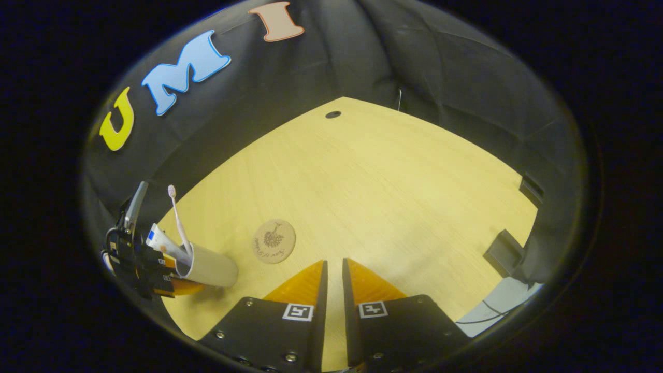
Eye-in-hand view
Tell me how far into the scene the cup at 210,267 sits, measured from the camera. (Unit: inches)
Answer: Roughly 7.3 inches.
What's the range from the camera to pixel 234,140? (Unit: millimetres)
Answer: Roughly 519 millimetres.
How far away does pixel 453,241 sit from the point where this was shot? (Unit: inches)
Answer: Roughly 7.0 inches.
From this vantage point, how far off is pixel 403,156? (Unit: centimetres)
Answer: Roughly 29.3 centimetres.
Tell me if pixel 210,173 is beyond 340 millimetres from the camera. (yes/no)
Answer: Yes.
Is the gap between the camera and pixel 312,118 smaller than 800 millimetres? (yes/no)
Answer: Yes.
